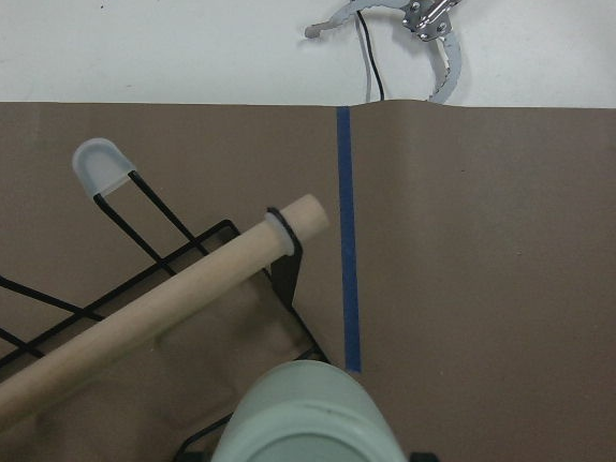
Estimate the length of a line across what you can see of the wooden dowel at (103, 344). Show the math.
Physical span ≈ 1.3 cm
Edge pixels: (93, 327), (114, 360)
Span in the image = √((114 − 93)² + (360 − 327)²) = 39 px
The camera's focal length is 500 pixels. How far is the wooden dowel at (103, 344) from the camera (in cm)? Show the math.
Distance from the camera = focal length × physical span ÷ span in the image = 500 × 1.3 ÷ 39 = 16.7 cm
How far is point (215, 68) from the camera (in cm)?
52.1
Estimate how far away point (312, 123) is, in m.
0.381
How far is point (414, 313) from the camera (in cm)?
33.7
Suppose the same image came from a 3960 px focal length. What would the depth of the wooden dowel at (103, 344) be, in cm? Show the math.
Distance from the camera = focal length × physical span ÷ span in the image = 3960 × 1.3 ÷ 39 = 132.0 cm
